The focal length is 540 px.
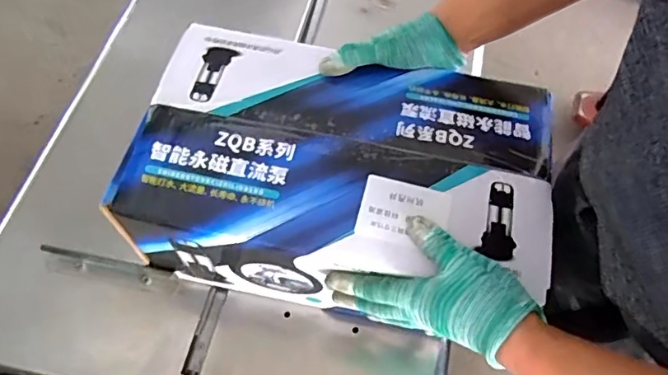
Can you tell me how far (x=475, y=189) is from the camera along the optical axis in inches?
19.49

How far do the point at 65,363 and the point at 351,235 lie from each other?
34.7 cm

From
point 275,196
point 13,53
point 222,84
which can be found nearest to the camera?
point 275,196

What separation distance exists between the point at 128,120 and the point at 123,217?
35.4 cm

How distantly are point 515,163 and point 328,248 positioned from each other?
7.77 inches

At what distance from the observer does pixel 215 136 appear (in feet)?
1.687

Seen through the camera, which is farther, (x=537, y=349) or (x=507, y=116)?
(x=507, y=116)

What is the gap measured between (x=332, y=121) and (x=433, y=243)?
0.158 meters

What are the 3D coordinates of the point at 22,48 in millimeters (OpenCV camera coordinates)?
(-945, -424, 1663)

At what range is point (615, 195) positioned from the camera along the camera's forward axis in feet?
1.176

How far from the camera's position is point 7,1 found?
5.881 ft

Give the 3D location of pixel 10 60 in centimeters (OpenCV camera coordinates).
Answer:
(-97.3, -38.2, 164.8)

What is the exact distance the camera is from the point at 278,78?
1.821ft

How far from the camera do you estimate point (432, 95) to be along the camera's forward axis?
21.48 inches

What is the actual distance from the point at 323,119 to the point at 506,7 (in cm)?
20.7

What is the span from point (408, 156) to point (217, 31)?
0.247 metres

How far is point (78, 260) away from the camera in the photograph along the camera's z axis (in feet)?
2.051

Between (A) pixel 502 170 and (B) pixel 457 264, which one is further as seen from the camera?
(A) pixel 502 170

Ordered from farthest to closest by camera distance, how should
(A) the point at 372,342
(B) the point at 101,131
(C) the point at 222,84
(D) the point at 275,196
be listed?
(B) the point at 101,131, (A) the point at 372,342, (C) the point at 222,84, (D) the point at 275,196

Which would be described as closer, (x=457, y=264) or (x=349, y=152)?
(x=457, y=264)

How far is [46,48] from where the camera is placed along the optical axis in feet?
5.561

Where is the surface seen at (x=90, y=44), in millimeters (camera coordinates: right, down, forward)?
(-832, -490, 1860)

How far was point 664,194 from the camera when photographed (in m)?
0.295
